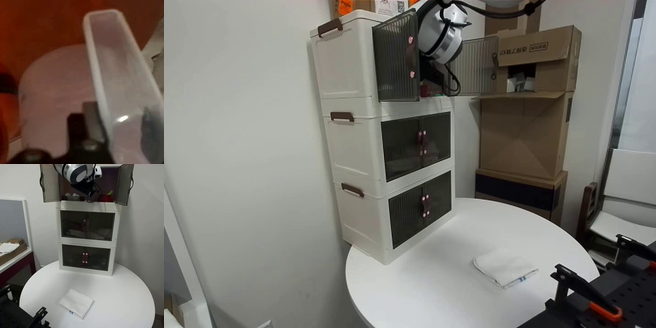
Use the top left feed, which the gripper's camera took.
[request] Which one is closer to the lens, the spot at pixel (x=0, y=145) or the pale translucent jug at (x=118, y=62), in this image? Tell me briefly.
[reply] It looks like the pale translucent jug at (x=118, y=62) is nearer.
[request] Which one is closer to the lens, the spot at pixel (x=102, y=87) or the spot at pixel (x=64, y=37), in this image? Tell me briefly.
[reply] It looks like the spot at pixel (x=102, y=87) is nearer.
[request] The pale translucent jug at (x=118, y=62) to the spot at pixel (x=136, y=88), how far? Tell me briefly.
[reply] Close to 1.5 cm.
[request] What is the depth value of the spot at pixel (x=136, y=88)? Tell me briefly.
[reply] 16.0 cm.
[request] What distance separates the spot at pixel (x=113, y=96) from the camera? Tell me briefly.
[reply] Close to 15.6 cm.
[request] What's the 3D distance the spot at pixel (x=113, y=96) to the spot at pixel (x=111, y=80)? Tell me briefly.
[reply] Estimated: 0.8 cm.
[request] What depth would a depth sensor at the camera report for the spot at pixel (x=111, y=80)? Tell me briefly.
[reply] Approximately 16.2 cm.
